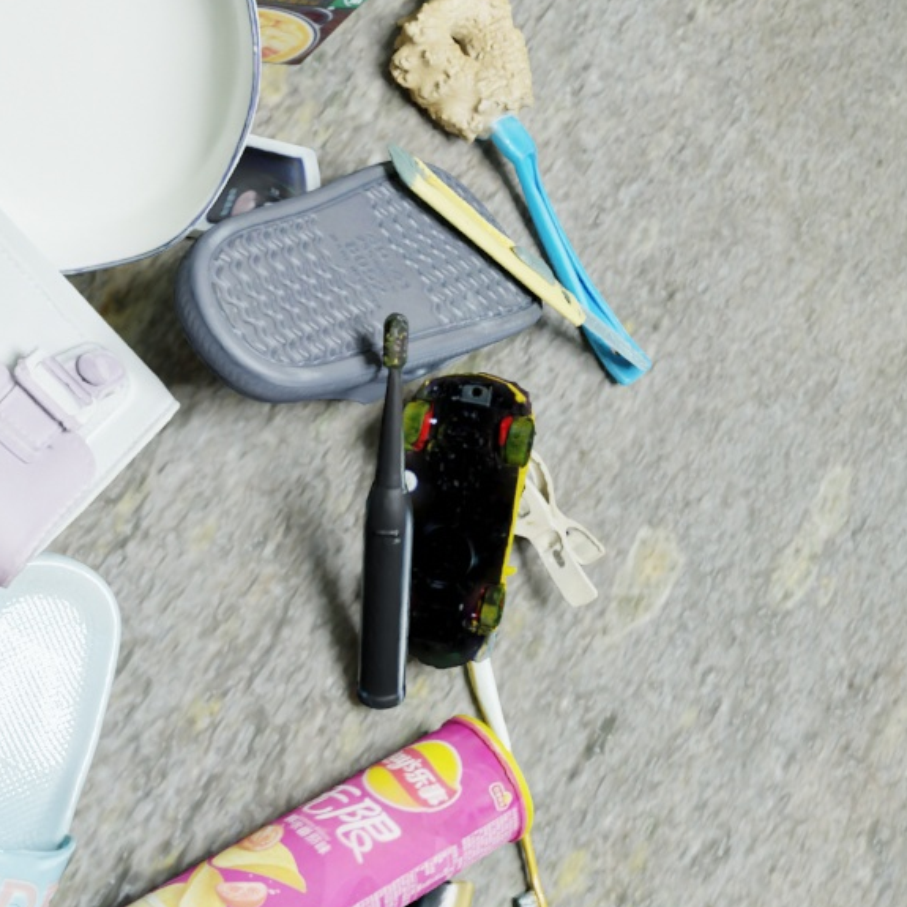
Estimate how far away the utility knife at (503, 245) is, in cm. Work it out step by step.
Edges: (389, 153), (646, 370)
Real size across the line of sight: about 18.1 cm
Apparent size = sqrt((646 - 389)^2 + (370 - 153)^2) = 336 px
Focal length: about 1450 px
Depth = focal length * real size / apparent size = 1450 * 18.1 / 336 = 78.1 cm
